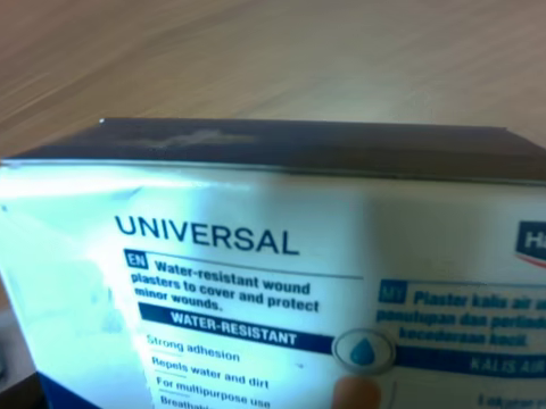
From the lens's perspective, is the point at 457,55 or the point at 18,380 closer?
the point at 457,55

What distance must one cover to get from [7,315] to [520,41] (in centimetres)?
53.9

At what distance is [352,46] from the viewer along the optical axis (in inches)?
11.60

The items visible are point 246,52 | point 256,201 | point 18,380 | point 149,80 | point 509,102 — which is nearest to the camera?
point 256,201

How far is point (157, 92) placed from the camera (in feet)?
1.124

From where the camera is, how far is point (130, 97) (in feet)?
1.149

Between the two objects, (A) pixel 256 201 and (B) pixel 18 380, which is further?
(B) pixel 18 380

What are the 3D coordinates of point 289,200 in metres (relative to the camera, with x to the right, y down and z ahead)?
(0.002, 0.000, 0.040)

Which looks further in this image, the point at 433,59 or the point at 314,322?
the point at 433,59

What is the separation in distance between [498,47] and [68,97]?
15.09 inches

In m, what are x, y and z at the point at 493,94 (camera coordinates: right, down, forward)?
(0.165, -0.082, 0.269)

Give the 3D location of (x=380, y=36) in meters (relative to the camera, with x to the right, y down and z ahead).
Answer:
(0.086, -0.133, 0.288)

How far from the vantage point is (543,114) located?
260mm

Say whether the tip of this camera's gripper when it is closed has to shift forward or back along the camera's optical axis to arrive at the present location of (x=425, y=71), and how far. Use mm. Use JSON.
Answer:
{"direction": "forward", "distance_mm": 186}

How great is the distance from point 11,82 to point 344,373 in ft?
1.513

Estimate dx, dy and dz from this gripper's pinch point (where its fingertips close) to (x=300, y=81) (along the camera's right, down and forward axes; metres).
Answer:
(0.020, -0.138, 0.212)

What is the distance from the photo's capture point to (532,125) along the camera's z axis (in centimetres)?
26.2

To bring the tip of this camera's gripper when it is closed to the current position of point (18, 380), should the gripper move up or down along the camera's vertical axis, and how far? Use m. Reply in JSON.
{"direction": "down", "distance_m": 0.151}

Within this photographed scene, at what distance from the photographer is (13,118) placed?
38.7 centimetres

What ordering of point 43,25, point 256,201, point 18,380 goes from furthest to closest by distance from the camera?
point 18,380 → point 43,25 → point 256,201

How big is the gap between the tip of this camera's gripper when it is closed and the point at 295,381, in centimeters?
4.6

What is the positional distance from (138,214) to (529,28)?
1.066 ft

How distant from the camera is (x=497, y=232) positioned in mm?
38

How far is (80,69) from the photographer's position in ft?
1.192

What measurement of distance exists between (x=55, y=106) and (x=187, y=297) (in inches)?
15.75

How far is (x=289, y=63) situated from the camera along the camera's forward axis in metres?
0.309
